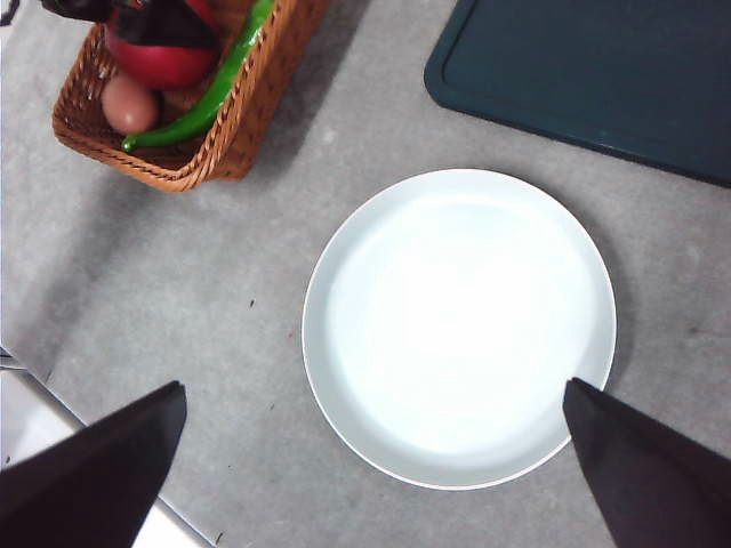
Operator: Is the separation between the spot at 564,67 and the camera under 70 centimeters?
Robot: Yes
Operator: Find the distance between the spot at 179,123 and the spot at 383,31.
Robot: 16.8 centimeters
Operator: Tell me the distance from the viewpoint to the spot at 391,242.
Robot: 33.8 centimeters
Operator: Check whether the distance from the camera to the spot at 520,319 exceeds 51 centimeters.
Robot: No
